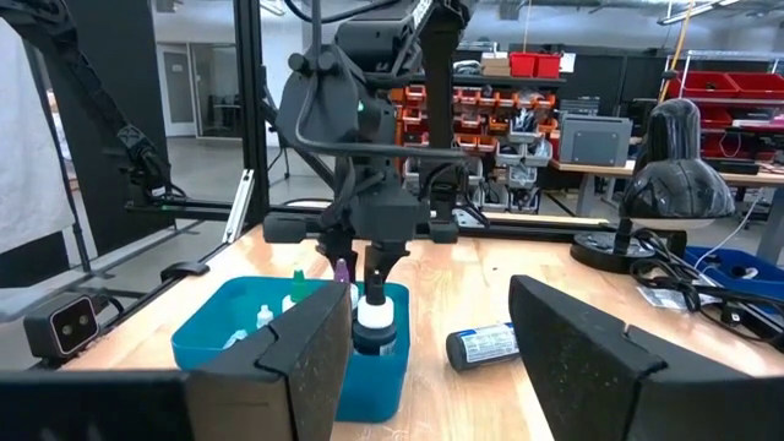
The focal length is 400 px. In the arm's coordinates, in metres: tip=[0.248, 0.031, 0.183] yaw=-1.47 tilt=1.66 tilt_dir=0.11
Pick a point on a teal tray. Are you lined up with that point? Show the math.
Teal tray: at (371, 391)
Where the gripper would land if lowered straight down: below the picture
Error right in the picture ≈ -0.023 m
Error up in the picture ≈ 0.156 m
Picture right, in the arm's axes = (cos(yaw), sin(yaw)) = (cos(-1.47), sin(-1.47)) = (0.101, -0.995)
Picture up, in the arm's axes = (-sin(yaw), cos(yaw)) = (0.995, 0.101)
Move = error right · picture right + error up · picture up = -0.023 · (0.101, -0.995) + 0.156 · (0.995, 0.101) = (0.153, 0.039) m
New position = tip + move = (0.248, 0.031) + (0.153, 0.039) = (0.401, 0.070) m
Distance to move = √(0.153² + 0.039²) = 0.158 m
Lined up (within 0.02 m)? 0.158 ≥ 0.02, so no
